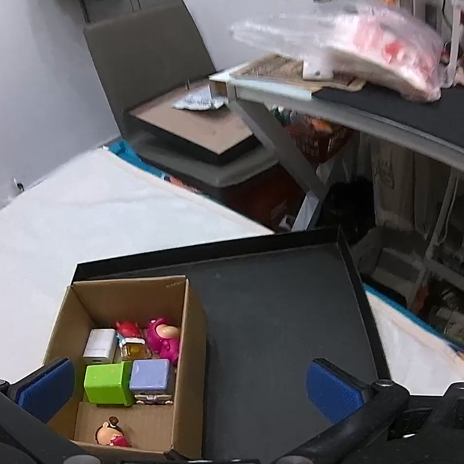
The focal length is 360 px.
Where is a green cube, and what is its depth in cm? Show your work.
Location: (106, 382)
Opposite edges: (107, 363), (109, 405)
Apparent span = √((109 − 107)² + (405 − 363)²) = 42 px
Actual span ≈ 4.7 cm
Distance from the camera = focal length × actual span ÷ apparent span = 360 × 4.7 ÷ 42 = 40.3 cm
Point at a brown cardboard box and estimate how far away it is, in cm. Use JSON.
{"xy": [190, 336], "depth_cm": 36.1}
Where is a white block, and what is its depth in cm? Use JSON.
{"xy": [100, 343], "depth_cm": 43.3}
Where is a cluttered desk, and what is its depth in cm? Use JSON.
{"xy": [421, 118], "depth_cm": 31.1}
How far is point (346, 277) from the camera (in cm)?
45.5
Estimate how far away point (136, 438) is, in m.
0.36
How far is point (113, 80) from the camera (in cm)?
87.5
